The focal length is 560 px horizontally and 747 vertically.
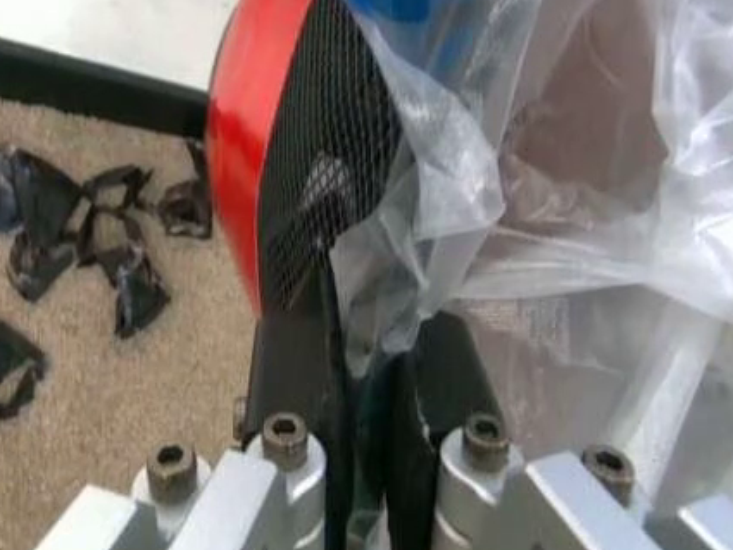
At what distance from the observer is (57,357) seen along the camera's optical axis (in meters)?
0.424

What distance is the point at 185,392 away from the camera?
48.2 centimetres

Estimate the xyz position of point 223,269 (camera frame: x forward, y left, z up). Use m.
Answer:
(0.551, 0.144, 0.004)

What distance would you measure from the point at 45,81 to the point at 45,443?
236mm

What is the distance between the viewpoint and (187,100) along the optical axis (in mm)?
533

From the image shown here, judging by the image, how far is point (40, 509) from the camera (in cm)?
37.9

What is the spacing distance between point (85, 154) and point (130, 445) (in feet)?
0.686

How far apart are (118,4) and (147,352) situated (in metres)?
0.218

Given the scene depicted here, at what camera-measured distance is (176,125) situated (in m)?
0.550

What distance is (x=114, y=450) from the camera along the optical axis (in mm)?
425

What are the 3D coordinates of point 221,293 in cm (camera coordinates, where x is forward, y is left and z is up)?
(54.0, 14.3, -1.4)

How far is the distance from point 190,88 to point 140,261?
13.3 cm

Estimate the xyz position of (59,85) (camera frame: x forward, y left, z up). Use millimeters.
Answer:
(472, 271, 126)

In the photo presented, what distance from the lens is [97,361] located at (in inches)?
17.47

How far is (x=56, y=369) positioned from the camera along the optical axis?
42.0cm

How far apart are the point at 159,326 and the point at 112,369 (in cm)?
5.3

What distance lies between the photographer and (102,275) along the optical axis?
471 mm

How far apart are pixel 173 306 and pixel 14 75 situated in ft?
0.653
